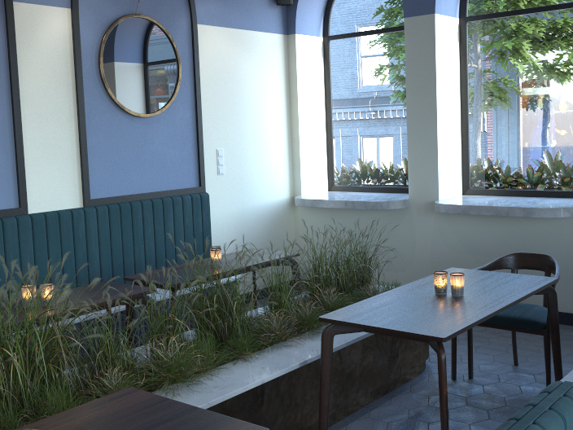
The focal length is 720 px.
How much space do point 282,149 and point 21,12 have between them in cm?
306

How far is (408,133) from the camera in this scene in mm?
6705

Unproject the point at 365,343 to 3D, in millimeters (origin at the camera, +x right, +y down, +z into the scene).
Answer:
(478, 770, 4360)

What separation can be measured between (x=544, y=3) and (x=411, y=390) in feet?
12.1

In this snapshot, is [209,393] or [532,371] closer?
[209,393]

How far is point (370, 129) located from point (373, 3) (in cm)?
130

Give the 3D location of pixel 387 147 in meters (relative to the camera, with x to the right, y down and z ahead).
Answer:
(1.04, -0.70, 7.45)

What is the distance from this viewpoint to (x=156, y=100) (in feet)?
20.3

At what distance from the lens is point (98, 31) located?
18.8 feet

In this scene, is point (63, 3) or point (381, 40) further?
point (381, 40)

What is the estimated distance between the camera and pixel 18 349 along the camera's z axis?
3.11m

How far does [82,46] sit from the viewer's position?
5615mm

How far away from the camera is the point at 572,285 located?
5.89 metres

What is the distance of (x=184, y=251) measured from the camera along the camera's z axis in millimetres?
6425

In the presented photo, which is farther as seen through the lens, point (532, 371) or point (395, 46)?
point (395, 46)

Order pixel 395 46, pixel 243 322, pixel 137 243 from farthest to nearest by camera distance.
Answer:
pixel 395 46 → pixel 137 243 → pixel 243 322

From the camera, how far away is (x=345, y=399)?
4.22m

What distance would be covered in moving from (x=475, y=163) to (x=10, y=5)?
4.25m

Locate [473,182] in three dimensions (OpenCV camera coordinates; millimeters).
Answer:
(1791, -317, 6876)

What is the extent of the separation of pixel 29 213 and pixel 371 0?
13.3 feet

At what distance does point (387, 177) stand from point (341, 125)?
0.79 meters

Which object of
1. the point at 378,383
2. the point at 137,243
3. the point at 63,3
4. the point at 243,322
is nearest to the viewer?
the point at 243,322

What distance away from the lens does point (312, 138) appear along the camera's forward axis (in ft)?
25.3
